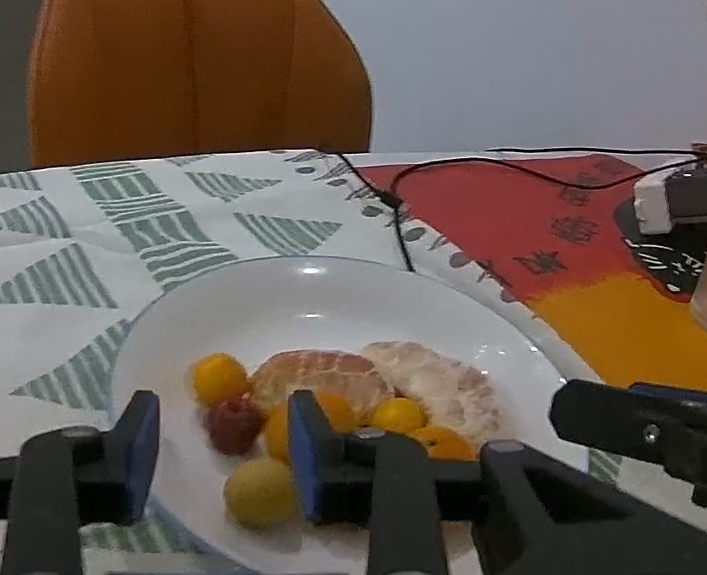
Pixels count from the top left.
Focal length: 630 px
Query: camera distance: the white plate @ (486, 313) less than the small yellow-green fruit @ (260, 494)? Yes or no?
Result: no
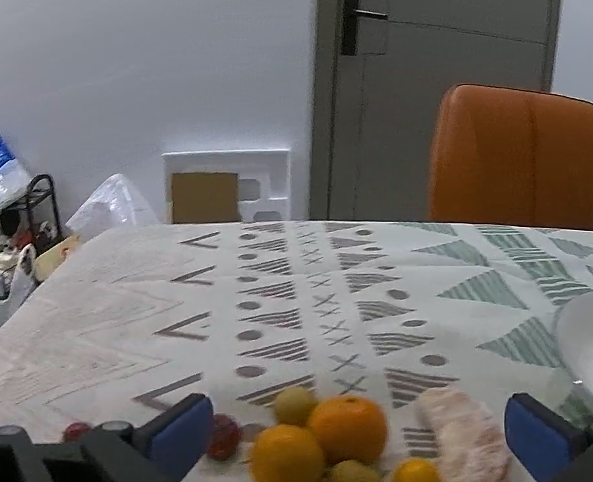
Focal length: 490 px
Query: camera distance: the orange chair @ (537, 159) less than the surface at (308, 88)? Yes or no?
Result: yes
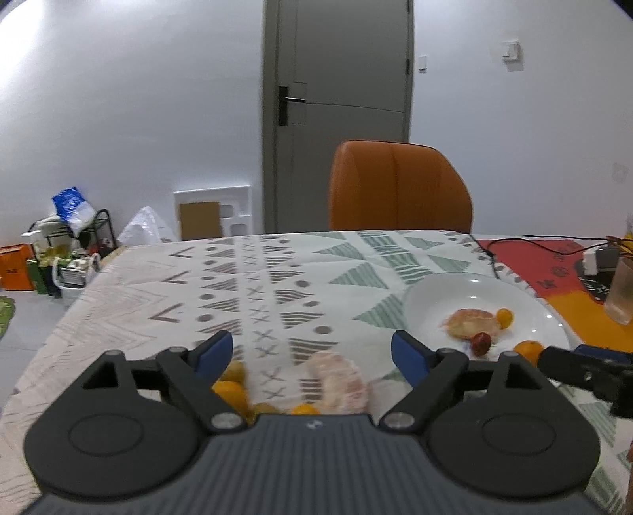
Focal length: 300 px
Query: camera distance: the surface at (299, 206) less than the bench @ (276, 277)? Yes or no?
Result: no
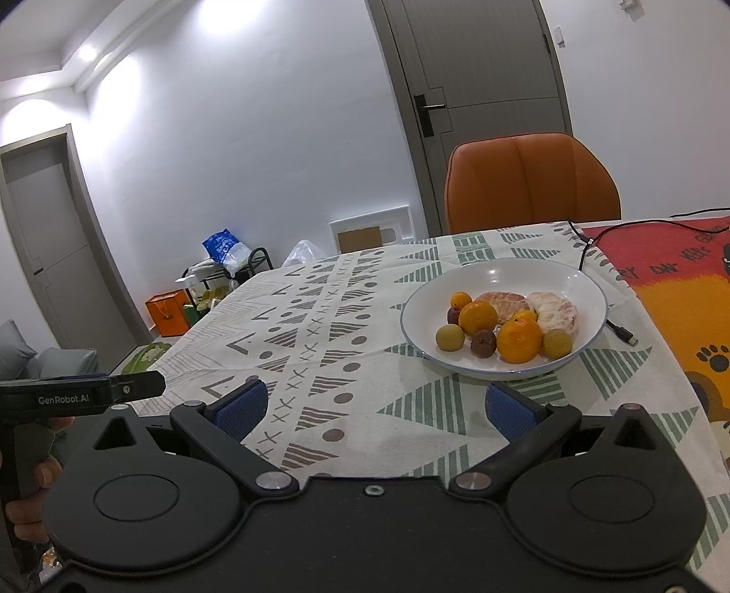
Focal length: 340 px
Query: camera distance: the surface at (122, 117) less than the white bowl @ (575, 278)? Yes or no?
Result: no
